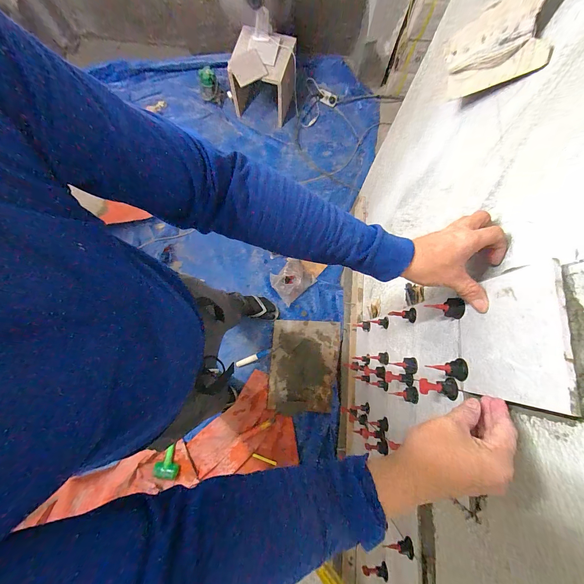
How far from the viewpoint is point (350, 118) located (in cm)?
166.4

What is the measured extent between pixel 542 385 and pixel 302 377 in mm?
1134

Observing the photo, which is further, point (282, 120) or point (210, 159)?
point (282, 120)

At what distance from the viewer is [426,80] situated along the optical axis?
0.653m

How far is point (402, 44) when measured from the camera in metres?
1.384

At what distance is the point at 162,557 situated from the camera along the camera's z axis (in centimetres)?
23.5

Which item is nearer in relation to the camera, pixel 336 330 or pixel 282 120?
pixel 336 330

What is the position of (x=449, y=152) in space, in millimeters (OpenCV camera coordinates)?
(300, -265, 514)

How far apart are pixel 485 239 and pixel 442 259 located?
0.202 feet

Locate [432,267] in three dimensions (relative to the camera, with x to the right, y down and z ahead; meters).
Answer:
(0.176, -0.031, 0.338)

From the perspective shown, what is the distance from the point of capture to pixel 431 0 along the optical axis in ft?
3.944

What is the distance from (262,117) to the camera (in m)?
1.602

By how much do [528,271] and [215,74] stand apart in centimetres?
187.0

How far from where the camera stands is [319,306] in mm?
1425

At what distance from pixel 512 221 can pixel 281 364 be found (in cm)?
115.4

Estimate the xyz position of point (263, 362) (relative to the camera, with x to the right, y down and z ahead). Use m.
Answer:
(-0.146, 0.358, 1.365)

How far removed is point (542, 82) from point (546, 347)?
31.4 cm

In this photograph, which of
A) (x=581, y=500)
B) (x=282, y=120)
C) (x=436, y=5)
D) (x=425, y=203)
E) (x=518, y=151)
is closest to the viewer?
(x=581, y=500)

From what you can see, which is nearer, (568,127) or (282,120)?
(568,127)

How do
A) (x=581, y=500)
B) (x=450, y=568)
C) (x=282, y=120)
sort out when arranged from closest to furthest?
(x=581, y=500) < (x=450, y=568) < (x=282, y=120)

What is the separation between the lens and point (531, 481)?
0.295 meters

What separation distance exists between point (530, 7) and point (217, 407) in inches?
57.30

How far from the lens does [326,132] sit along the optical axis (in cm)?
167.9
